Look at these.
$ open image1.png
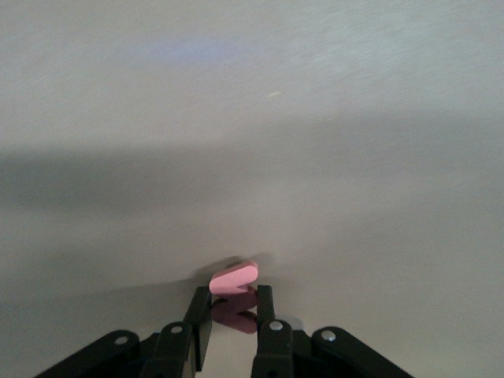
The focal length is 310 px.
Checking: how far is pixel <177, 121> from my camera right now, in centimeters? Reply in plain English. The scene depth at pixel <177, 121> is 14.8 cm.
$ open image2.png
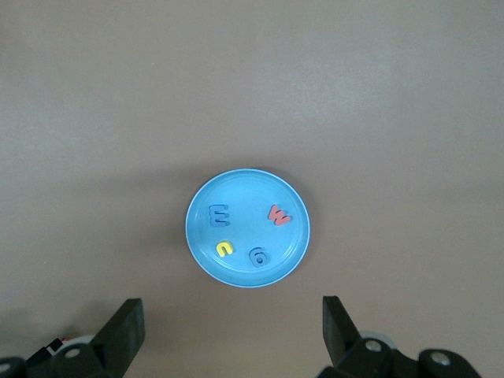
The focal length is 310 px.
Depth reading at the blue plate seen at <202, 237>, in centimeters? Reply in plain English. Seen from the camera, the blue plate seen at <202, 237> lies at a depth of 50.6 cm.
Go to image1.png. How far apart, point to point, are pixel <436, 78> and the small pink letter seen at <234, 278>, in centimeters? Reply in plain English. The real-world distance between pixel <436, 78> and the small pink letter seen at <234, 278> is approximately 14.5 cm.
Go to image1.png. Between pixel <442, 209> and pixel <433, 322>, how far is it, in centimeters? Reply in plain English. Taking depth into account, pixel <433, 322> and pixel <442, 209> are 7.9 cm apart.
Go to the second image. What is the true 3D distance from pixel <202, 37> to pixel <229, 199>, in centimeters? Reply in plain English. Measured in 3D, the distance from pixel <202, 37> to pixel <229, 199> is 24.8 cm.
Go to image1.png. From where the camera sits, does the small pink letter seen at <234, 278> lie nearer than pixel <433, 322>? yes
